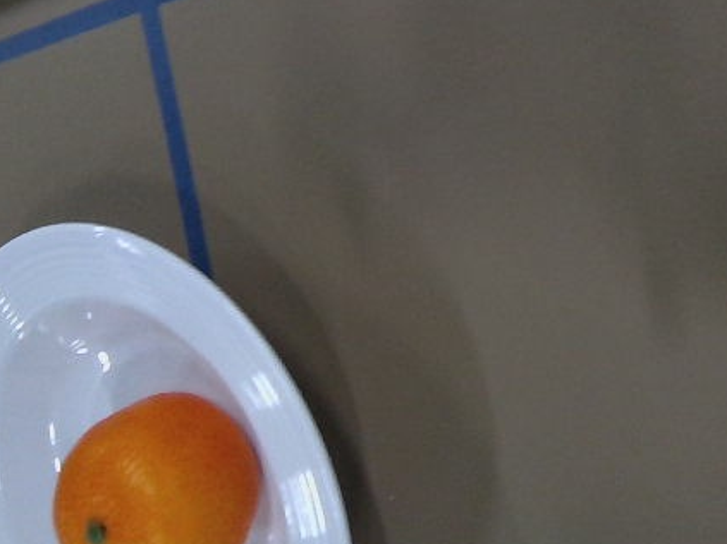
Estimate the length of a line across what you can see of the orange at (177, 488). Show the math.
True size ~ 7.0 cm
Edge pixels: (57, 488), (258, 488)
Size in pixels = 258 - 57 = 201 px
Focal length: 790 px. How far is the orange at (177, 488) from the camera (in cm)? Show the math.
Depth = focal length * true size / size in pixels = 790 * 7.0 / 201 = 27.5 cm
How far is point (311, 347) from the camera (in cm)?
29.8
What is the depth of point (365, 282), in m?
0.284
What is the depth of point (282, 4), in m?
0.287
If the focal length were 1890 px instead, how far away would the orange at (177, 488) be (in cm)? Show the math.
Depth = focal length * true size / size in pixels = 1890 * 7.0 / 201 = 65.8 cm
